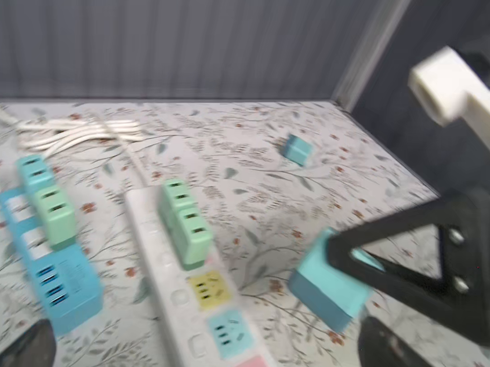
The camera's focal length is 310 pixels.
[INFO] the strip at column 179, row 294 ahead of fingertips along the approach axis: 14.6 cm
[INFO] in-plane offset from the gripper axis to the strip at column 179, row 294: 2.3 cm left, 14.9 cm down
